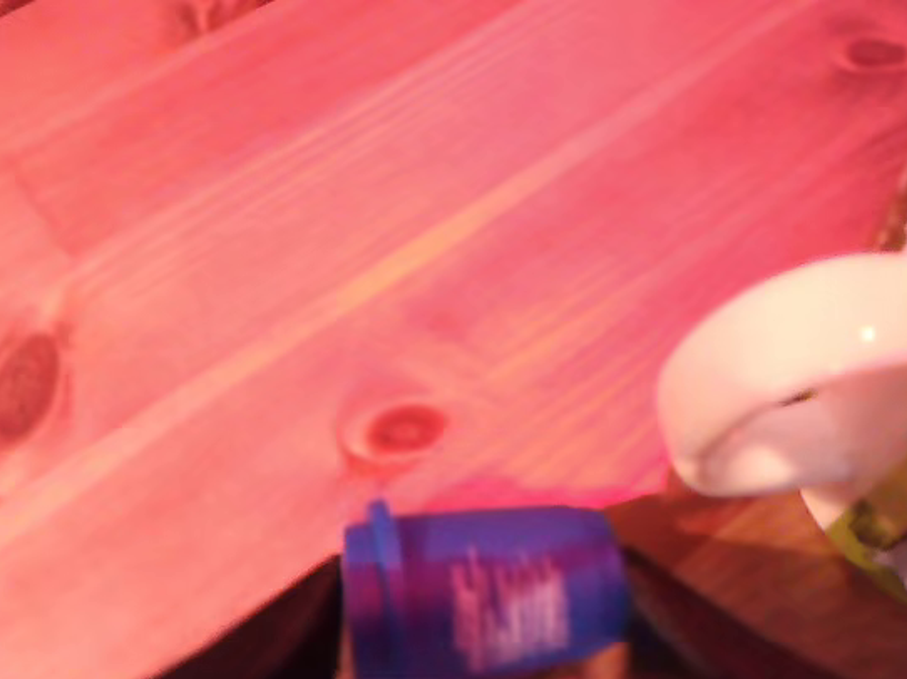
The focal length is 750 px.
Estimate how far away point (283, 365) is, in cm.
16.5
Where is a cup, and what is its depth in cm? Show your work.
Position in the image: (461, 601)
Edges: (345, 607), (628, 607)
Span in the image = 628 − 345 = 283 px
Actual span ≈ 4.2 cm
Depth = focal length × actual span / span in the image = 750 × 4.2 / 283 = 11.1 cm
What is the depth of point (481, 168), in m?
0.186
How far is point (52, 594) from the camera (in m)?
0.146
